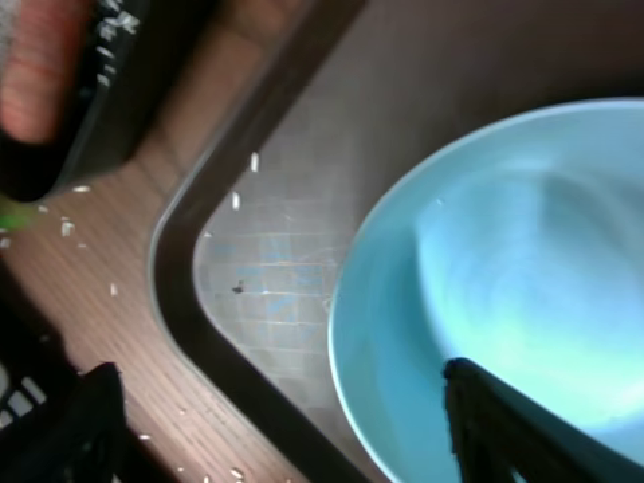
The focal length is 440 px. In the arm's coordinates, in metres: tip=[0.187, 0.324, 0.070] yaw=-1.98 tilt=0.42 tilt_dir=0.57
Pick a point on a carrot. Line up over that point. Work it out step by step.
Carrot: pixel (35, 82)
Going straight down, the gripper lands at: (348, 290)
Error right in the image: about -0.122 m
Error up in the image: about 0.079 m
Image right, in the arm's axes = (cos(yaw), sin(yaw)) = (cos(-1.98), sin(-1.98)) = (-0.398, -0.917)
Image up, in the arm's axes = (-sin(yaw), cos(yaw)) = (0.917, -0.398)
Move = error right * image right + error up * image up = -0.122 * (-0.398, -0.917) + 0.079 * (0.917, -0.398) = (0.121, 0.080) m
Goal = tip + move = (0.187, 0.324) + (0.121, 0.080) = (0.308, 0.404) m
Length of the move = sqrt(0.121^2 + 0.080^2) = 0.145 m
Lined up before moving (within 0.02 m)? 0.145 >= 0.02, so no
